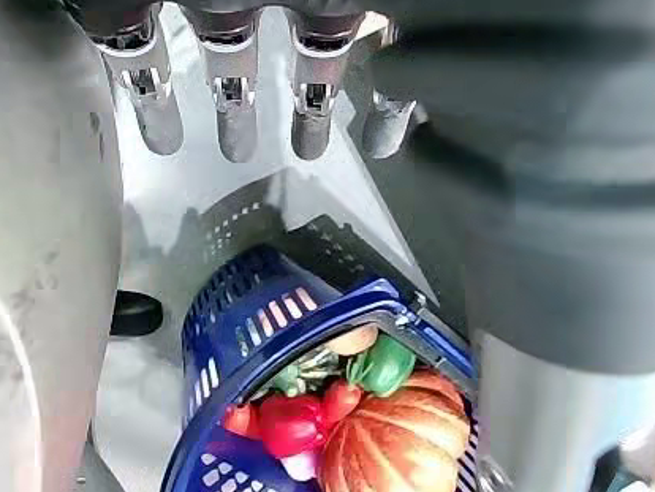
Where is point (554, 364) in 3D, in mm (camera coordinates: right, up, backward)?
(32, -17, -75)

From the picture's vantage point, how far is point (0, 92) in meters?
0.083

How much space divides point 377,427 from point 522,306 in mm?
460

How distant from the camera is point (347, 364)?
50.9 cm

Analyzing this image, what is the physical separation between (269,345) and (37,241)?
29.5 cm

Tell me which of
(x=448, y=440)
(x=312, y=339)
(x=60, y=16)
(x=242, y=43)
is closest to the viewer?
(x=60, y=16)

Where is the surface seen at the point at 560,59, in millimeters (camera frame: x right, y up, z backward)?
(22, 18, -51)

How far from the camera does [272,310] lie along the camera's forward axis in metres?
0.412

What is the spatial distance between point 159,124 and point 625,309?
0.138 m

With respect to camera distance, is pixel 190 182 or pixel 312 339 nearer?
pixel 312 339

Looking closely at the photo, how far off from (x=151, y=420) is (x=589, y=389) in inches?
27.18

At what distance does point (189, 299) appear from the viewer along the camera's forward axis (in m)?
0.615

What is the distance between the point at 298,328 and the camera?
1.220ft

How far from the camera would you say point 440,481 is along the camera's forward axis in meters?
0.485

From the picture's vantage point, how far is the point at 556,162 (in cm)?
5.7

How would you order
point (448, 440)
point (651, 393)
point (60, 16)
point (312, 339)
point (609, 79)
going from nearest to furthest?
point (609, 79)
point (651, 393)
point (60, 16)
point (312, 339)
point (448, 440)

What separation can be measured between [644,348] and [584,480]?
0.102ft

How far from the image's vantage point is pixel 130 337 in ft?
2.008

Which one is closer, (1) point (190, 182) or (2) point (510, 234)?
(2) point (510, 234)

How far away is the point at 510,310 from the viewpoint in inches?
2.90

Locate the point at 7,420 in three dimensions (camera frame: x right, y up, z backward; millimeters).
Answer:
(-55, -30, -79)

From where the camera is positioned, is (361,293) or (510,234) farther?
(361,293)
